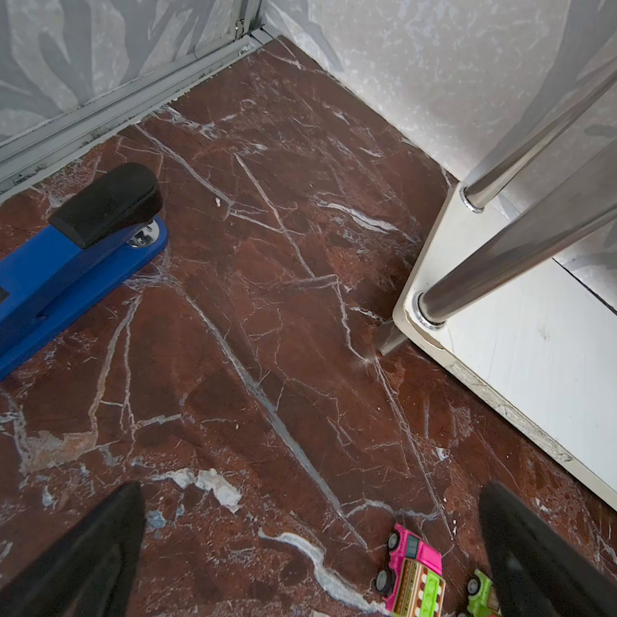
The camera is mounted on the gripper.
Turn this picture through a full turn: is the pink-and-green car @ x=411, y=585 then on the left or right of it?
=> right
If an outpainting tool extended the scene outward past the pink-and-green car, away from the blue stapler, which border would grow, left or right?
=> right
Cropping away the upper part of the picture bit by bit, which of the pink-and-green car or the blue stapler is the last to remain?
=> the pink-and-green car
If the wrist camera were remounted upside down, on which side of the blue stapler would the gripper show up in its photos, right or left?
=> left
